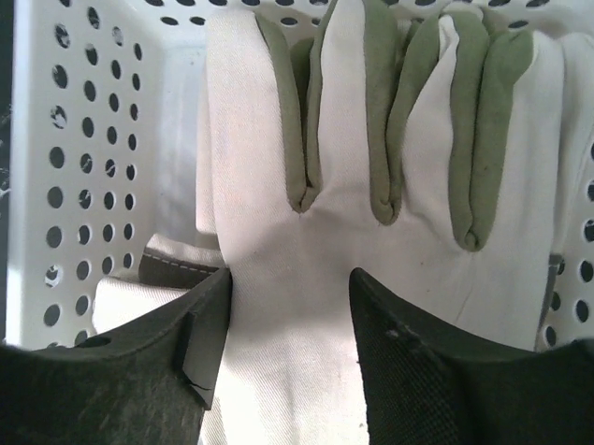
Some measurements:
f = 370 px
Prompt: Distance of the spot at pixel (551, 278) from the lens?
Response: around 15.0 cm

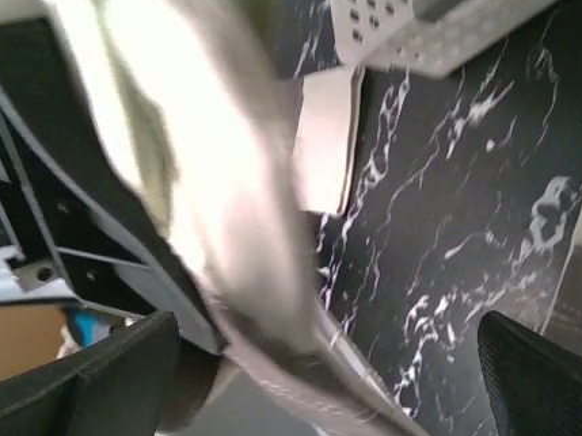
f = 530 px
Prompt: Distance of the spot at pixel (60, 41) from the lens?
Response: around 18.1 cm

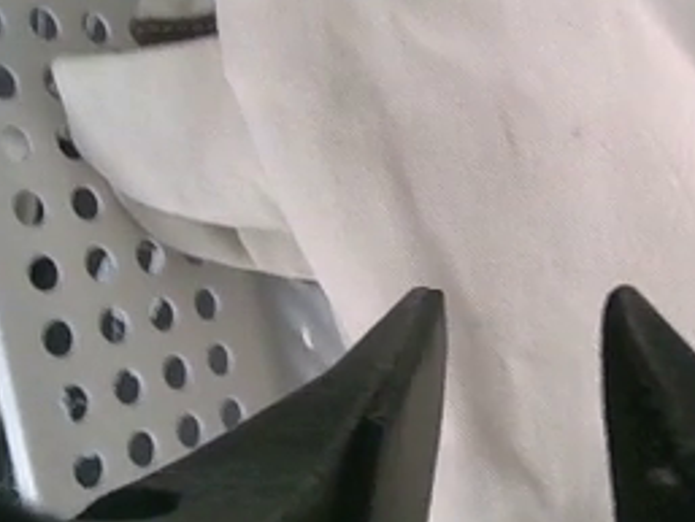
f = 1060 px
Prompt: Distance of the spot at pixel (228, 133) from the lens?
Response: around 24.4 cm

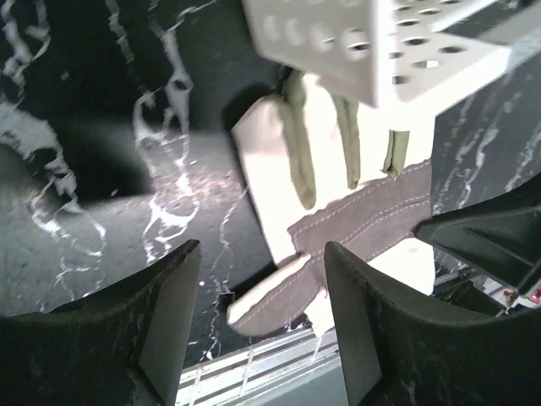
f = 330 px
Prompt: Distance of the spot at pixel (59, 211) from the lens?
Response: around 14.2 cm

